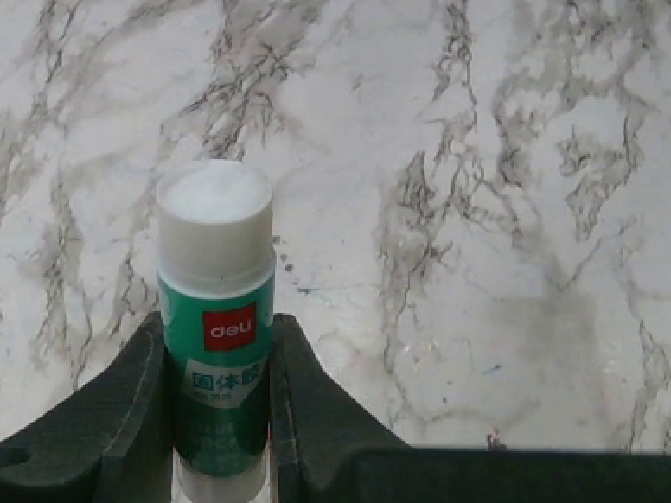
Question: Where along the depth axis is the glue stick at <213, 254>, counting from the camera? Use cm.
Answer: 9.8 cm

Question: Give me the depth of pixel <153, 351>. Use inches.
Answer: 4.5 in

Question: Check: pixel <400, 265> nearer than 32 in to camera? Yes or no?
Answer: Yes

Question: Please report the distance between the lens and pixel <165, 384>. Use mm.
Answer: 100 mm

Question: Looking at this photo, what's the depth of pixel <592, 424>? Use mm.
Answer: 331 mm

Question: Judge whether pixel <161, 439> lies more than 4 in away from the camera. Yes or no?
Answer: No

